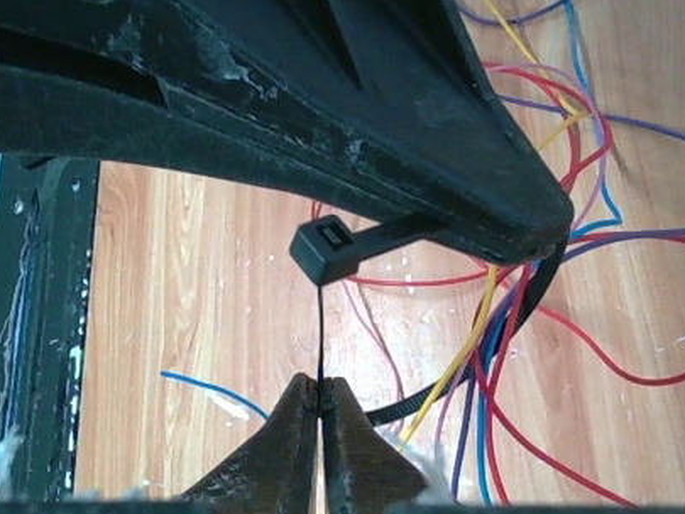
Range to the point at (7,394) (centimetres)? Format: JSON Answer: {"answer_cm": 41.2}
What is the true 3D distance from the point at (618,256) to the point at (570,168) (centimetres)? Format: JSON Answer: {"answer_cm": 4.0}
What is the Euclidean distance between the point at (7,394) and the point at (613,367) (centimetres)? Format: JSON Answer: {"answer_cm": 36.5}
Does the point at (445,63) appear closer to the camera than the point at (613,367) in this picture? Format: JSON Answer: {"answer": true}
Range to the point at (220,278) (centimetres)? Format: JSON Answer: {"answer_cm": 33.7}
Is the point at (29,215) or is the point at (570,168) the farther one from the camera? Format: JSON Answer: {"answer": "point at (29,215)"}
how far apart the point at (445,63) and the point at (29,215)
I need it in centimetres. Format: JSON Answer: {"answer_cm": 41.8}
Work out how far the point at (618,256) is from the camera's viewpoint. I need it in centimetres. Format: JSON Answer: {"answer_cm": 23.5}
